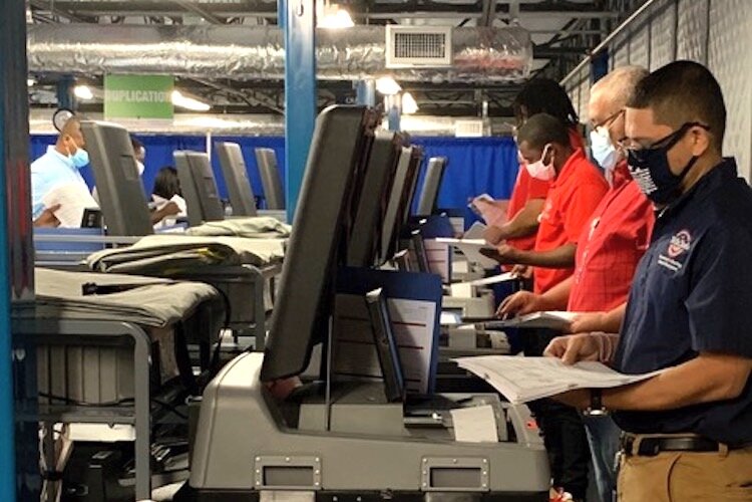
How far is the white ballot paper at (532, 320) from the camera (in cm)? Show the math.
Endpoints: (487, 322), (573, 321)
Physical size ~ 20.6 cm
Size in the image = sqrt((573 - 487)**2 + (322 - 321)**2) = 86 px
Focal length ~ 990 px
Distance = focal length * physical size / size in the image = 990 * 20.6 / 86 = 237.1 cm
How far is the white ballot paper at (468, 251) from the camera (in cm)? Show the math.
Endpoints: (436, 237), (495, 267)
Physical size ~ 28.6 cm
Size in the image = sqrt((495 - 436)**2 + (267 - 237)**2) = 66 px
Distance = focal length * physical size / size in the image = 990 * 28.6 / 66 = 429.0 cm
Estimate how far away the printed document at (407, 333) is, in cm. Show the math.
Endpoints: (333, 344), (437, 344)
Physical size ~ 17.3 cm
Size in the image = 437 - 333 = 104 px
Distance = focal length * physical size / size in the image = 990 * 17.3 / 104 = 164.7 cm
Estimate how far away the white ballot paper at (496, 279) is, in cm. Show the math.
Endpoints: (471, 285), (516, 274)
Physical size ~ 19.0 cm
Size in the image = sqrt((516 - 471)**2 + (285 - 274)**2) = 46 px
Distance = focal length * physical size / size in the image = 990 * 19.0 / 46 = 408.9 cm
